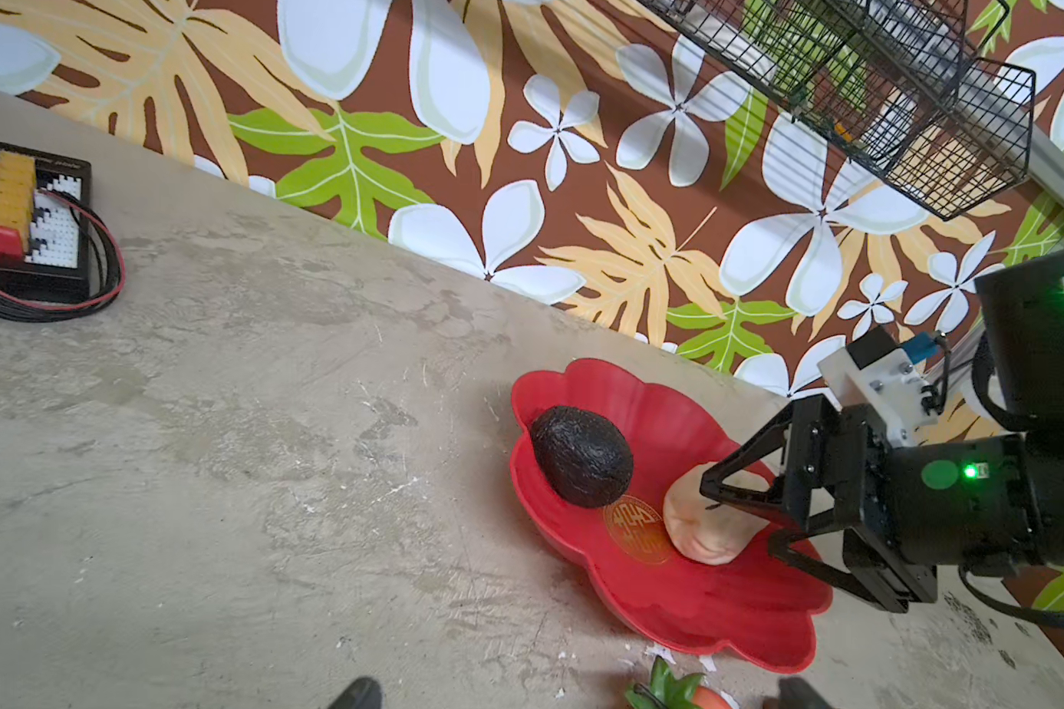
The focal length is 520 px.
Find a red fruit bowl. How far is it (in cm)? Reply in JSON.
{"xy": [743, 606], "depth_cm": 35.3}
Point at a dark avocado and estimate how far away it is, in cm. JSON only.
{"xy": [584, 456], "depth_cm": 33.4}
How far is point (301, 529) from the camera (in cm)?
26.4
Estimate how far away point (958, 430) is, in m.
0.815
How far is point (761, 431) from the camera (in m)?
0.301
